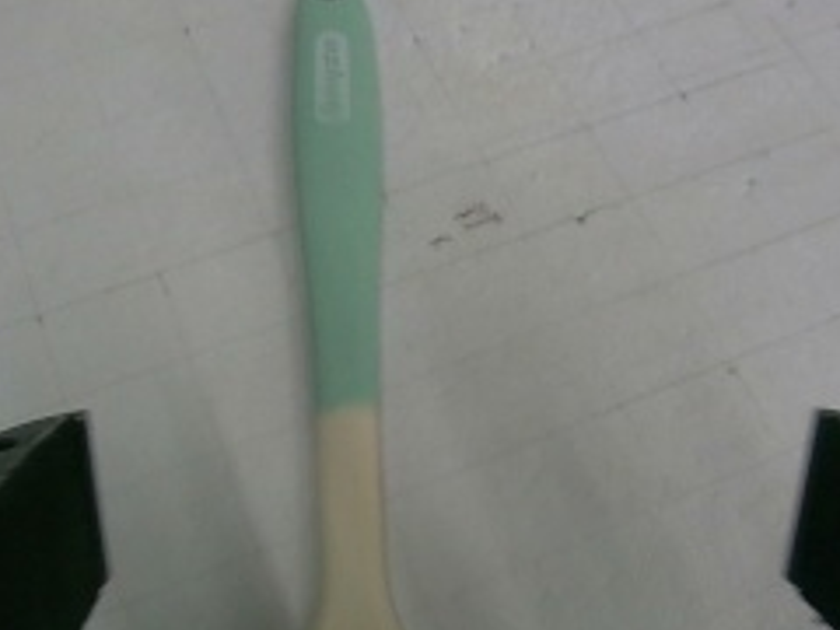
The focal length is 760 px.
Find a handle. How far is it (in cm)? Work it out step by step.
Pixel: (334, 89)
Endpoints: (299, 203), (379, 203)
Apparent span = 379 − 299 = 80 px
Real span ≈ 1.6 cm
Distance = focal length × real span ÷ apparent span = 760 × 1.6 ÷ 80 = 15.2 cm
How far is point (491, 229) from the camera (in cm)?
15.3
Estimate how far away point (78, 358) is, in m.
0.144
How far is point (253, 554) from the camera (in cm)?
13.2
